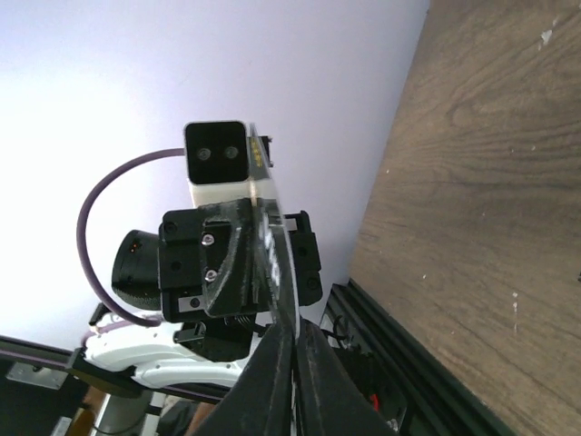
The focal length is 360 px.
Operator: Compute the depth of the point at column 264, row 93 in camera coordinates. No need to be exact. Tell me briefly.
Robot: Somewhere near 71 centimeters.
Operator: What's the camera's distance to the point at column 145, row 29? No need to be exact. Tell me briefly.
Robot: Around 67 centimeters.
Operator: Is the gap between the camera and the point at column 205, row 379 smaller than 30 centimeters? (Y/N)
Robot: N
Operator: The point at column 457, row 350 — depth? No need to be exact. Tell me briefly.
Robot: 33 centimeters.
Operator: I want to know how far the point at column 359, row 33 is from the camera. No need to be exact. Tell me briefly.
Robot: About 72 centimeters.
